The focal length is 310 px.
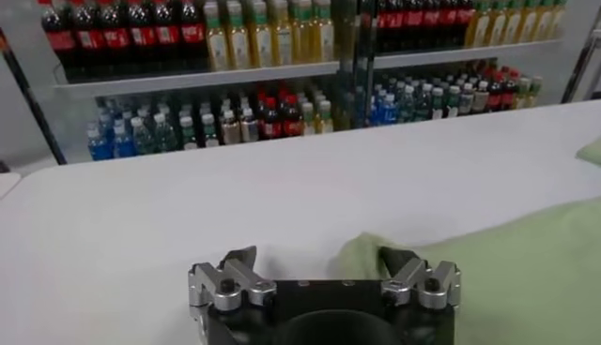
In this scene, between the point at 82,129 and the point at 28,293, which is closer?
the point at 28,293

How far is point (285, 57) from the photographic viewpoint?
104.3 cm

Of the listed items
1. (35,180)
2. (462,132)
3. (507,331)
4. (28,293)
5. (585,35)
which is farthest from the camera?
(585,35)

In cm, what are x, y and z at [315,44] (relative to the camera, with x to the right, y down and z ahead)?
(4.9, -45.4, 105.6)

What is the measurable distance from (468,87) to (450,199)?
119.7 cm

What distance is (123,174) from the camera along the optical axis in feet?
1.13

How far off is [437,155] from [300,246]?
0.703 ft

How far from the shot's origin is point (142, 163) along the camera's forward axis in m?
0.36

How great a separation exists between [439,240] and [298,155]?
18.4cm

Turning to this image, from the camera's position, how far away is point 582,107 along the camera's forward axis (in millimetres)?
479

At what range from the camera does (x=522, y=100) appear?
1370 millimetres

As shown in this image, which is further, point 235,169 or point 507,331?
point 235,169

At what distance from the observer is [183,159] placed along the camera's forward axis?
36.7cm

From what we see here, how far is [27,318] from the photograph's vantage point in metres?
0.20

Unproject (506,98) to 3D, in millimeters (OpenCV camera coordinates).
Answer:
(897, -342, 1338)

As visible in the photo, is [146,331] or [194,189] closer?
[146,331]

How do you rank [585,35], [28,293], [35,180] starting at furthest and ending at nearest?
[585,35] > [35,180] > [28,293]

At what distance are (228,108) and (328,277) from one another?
1016mm

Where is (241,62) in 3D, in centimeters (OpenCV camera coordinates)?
(-19.4, -37.9, 101.7)

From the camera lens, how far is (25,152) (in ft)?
5.05

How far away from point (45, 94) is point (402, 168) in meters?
1.04

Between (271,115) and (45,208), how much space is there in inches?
34.28

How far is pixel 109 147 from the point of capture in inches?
40.34
